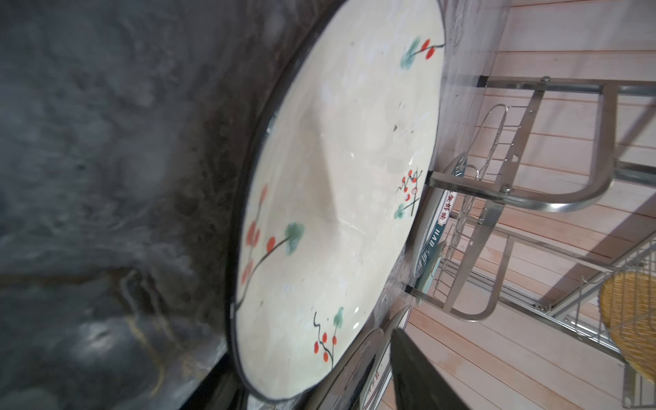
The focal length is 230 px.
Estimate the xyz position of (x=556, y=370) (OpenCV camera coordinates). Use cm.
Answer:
(71.5, 45.0, 69.6)

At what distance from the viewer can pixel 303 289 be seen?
11.6cm

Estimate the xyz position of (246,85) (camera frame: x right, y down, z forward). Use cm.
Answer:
(-2.3, -3.5, 6.9)

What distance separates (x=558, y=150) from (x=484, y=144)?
135 mm

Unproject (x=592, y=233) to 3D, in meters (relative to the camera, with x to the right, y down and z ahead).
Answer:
(0.666, 0.051, 0.563)

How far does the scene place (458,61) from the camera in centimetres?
24.3

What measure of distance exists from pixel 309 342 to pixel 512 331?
3.171 ft

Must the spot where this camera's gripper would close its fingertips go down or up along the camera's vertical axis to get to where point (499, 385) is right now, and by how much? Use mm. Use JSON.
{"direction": "down", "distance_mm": 448}

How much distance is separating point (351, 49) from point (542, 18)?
0.536 metres

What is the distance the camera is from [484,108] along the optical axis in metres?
0.516

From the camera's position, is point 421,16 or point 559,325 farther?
point 559,325

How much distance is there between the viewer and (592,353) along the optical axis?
0.700 meters

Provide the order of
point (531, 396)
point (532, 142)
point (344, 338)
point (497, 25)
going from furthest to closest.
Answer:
point (531, 396), point (532, 142), point (497, 25), point (344, 338)

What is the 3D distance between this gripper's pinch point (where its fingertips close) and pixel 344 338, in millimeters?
91

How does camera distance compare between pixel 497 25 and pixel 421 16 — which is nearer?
pixel 421 16

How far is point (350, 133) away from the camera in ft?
0.335

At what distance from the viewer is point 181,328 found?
80 millimetres

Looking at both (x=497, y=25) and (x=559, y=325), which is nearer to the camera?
(x=497, y=25)

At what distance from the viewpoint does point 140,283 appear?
65mm

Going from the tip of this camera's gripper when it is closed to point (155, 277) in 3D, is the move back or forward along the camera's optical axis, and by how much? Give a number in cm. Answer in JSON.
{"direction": "back", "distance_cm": 2.7}

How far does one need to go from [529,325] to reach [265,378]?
1.033 meters

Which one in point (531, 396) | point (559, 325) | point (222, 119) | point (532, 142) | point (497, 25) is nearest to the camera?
point (222, 119)

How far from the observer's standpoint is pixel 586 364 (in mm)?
688

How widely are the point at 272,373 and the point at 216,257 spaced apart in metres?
0.059

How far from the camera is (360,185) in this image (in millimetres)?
131

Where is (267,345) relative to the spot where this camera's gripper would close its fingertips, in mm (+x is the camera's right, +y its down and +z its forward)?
(-22, 3, 4)

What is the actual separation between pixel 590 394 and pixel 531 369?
130mm
